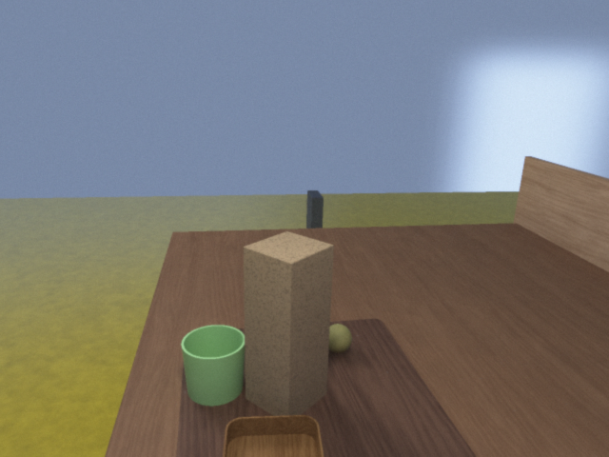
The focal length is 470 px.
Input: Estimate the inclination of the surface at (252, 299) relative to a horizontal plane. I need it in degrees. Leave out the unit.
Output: 90
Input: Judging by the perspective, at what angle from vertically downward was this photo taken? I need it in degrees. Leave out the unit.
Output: 72
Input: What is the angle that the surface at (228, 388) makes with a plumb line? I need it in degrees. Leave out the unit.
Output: 4
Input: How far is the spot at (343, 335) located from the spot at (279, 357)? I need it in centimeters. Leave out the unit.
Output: 17.2
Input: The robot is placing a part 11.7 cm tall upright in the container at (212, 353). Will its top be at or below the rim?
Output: no
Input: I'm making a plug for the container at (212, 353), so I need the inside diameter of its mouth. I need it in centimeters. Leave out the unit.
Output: 7.5
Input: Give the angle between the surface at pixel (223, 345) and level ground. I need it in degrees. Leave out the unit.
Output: 87
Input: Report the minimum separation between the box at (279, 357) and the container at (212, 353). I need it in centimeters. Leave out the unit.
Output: 0.7
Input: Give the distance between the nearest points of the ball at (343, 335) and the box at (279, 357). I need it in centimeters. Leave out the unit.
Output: 7.3
